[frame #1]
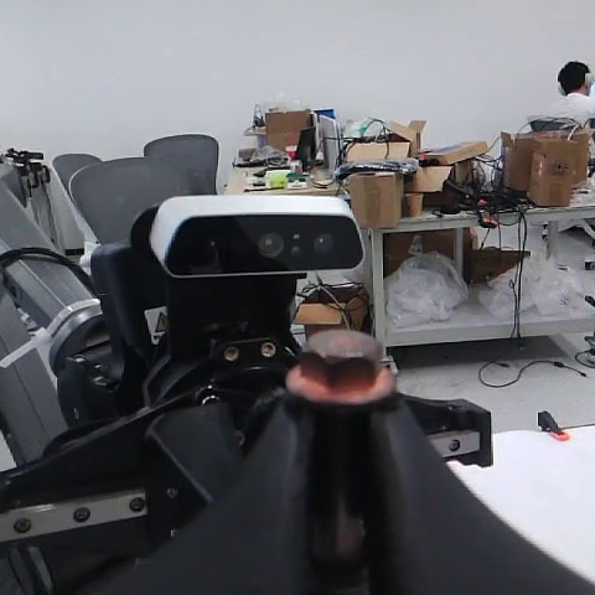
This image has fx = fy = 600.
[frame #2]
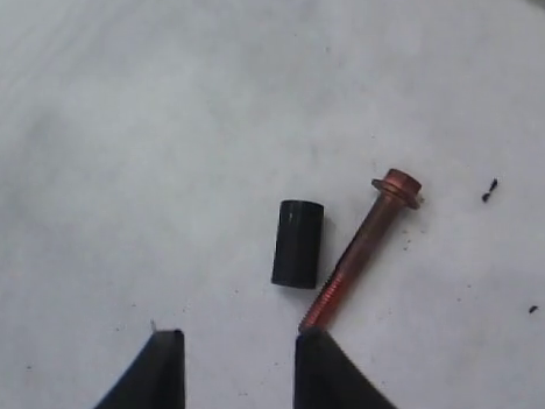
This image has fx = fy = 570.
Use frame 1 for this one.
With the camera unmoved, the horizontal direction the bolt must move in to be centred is right.
